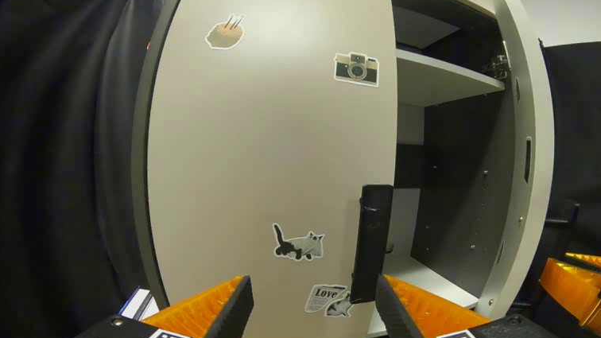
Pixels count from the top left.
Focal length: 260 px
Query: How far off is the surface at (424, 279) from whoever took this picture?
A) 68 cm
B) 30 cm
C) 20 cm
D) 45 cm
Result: D)
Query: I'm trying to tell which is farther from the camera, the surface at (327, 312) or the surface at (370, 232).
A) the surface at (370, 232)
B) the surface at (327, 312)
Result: B)
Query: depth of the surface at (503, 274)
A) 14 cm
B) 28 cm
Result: B)
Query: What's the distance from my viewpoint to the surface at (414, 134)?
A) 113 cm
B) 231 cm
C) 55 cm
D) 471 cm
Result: C)
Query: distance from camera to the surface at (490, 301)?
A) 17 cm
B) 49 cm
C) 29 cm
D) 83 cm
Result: C)
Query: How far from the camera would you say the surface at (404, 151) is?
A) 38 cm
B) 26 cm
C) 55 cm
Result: C)
